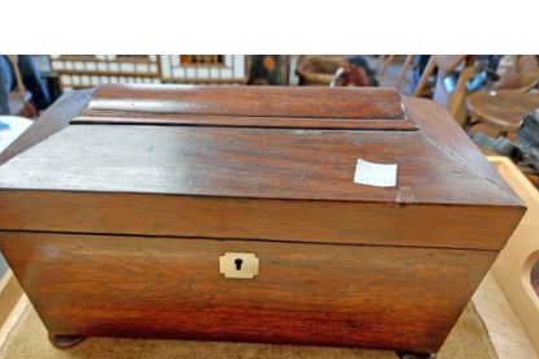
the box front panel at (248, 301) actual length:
27.4 cm
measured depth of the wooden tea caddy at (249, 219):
31.1 cm
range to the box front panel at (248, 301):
35.1 cm
